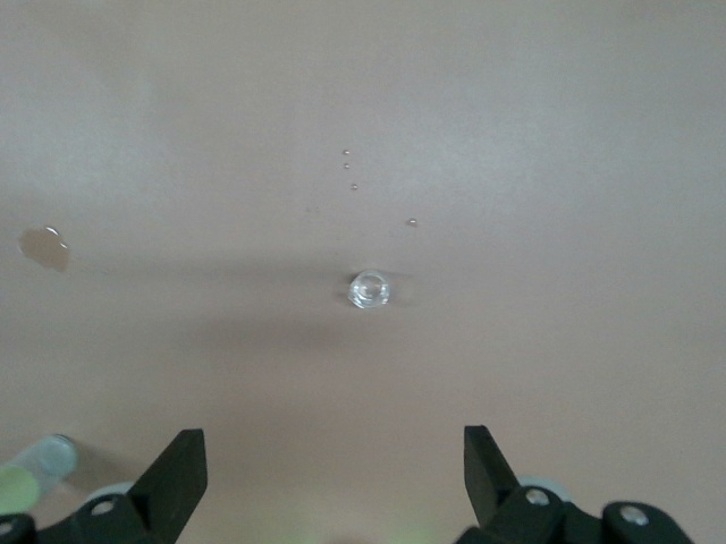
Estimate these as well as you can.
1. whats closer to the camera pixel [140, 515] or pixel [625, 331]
Pixel [140, 515].
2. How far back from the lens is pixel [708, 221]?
23.8 inches from the camera.
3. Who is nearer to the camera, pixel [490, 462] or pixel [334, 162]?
I'd say pixel [490, 462].
